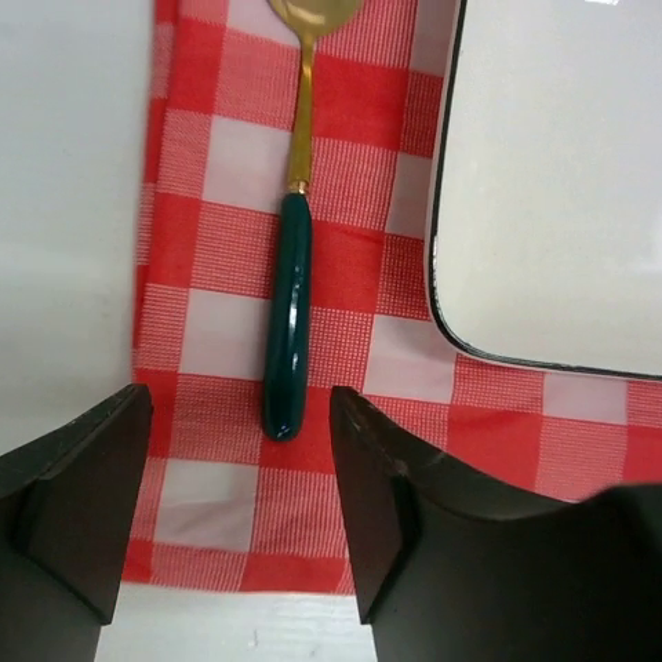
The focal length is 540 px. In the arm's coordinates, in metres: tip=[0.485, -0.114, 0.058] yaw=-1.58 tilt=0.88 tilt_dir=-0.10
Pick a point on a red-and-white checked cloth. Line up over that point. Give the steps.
Red-and-white checked cloth: at (239, 513)
Where the gripper would land: (241, 387)
Error right in the image: about -0.001 m
Error up in the image: about -0.042 m
Image right, in the arm's axes = (cos(yaw), sin(yaw)) = (cos(-1.58), sin(-1.58)) = (-0.009, -1.000)
Image up, in the arm's axes = (-sin(yaw), cos(yaw)) = (1.000, -0.009)
Move = error right * image right + error up * image up = -0.001 * (-0.009, -1.000) + (-0.042) * (1.000, -0.009) = (-0.042, 0.001) m
New position = tip + move = (0.485, -0.114) + (-0.042, 0.001) = (0.443, -0.113) m
Length of the move = sqrt((-0.042)^2 + 0.001^2) = 0.042 m
Lined up before moving (within 0.02 m)? 0.042 >= 0.02, so no
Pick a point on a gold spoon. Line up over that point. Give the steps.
Gold spoon: at (309, 26)
Where the gripper would land: (241, 387)
Error right in the image: about 0.025 m
Error up in the image: about 0.119 m
Image right, in the arm's axes = (cos(yaw), sin(yaw)) = (cos(-1.58), sin(-1.58)) = (-0.009, -1.000)
Image up, in the arm's axes = (-sin(yaw), cos(yaw)) = (1.000, -0.009)
Move = error right * image right + error up * image up = 0.025 * (-0.009, -1.000) + 0.119 * (1.000, -0.009) = (0.119, -0.026) m
New position = tip + move = (0.485, -0.114) + (0.119, -0.026) = (0.604, -0.140) m
Length of the move = sqrt(0.119^2 + (-0.026)^2) = 0.122 m
Lined up before moving (within 0.02 m)? 0.122 >= 0.02, so no
